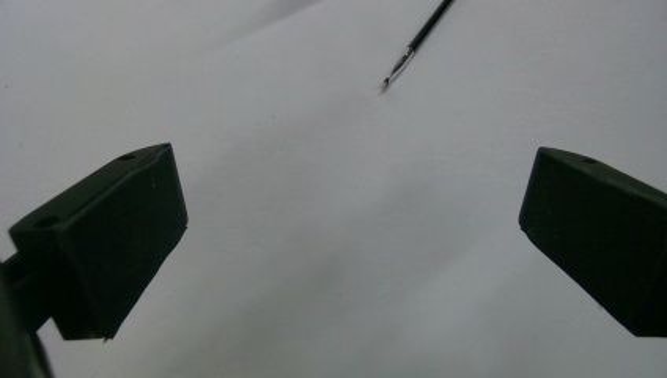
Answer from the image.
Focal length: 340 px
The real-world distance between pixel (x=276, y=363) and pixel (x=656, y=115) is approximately 9.6 inches.
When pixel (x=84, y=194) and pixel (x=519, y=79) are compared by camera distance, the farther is pixel (x=519, y=79).
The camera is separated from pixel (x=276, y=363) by 5.4 inches.
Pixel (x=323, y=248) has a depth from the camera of 6.3 inches.
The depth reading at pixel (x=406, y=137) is 7.4 inches.
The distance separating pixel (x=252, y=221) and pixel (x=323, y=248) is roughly 1.5 inches.
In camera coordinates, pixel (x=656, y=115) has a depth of 7.7 inches.
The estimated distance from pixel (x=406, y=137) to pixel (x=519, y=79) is 3.4 inches.
